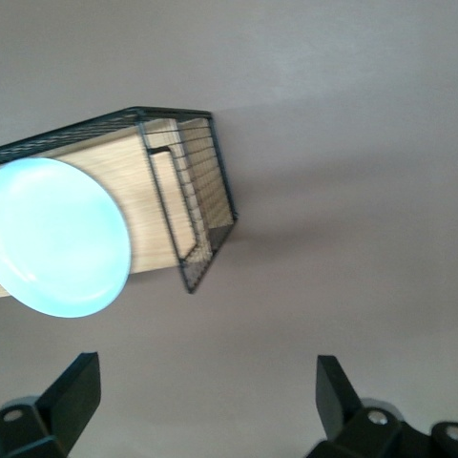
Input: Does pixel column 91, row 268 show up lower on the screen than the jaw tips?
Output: no
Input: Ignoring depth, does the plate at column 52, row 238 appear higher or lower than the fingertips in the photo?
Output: higher
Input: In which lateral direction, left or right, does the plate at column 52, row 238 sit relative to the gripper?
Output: left
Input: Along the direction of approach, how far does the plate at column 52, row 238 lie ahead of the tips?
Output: 26.1cm
